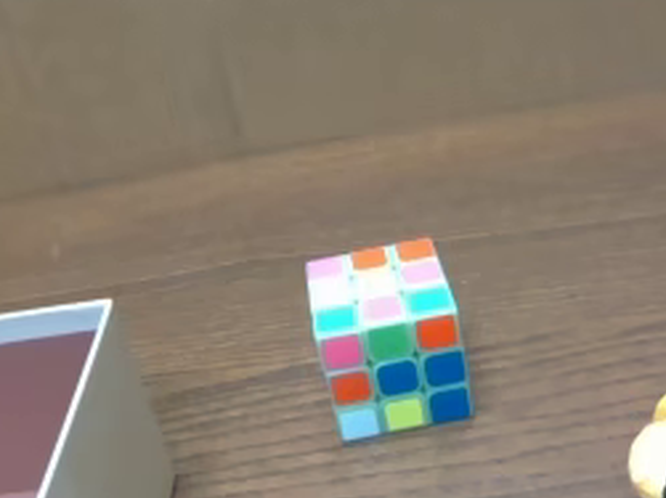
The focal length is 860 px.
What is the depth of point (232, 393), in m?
0.405
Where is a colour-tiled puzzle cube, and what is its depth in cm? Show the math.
Position in the image: (386, 316)
Opposite edges: (371, 251), (406, 427)
Apparent size = √((406 - 371)² + (427 - 251)²) = 179 px
Real size ≈ 7.5 cm
Distance from the camera = focal length · real size / apparent size = 860 · 7.5 / 179 = 36.0 cm
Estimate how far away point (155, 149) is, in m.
0.643
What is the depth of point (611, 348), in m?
0.372
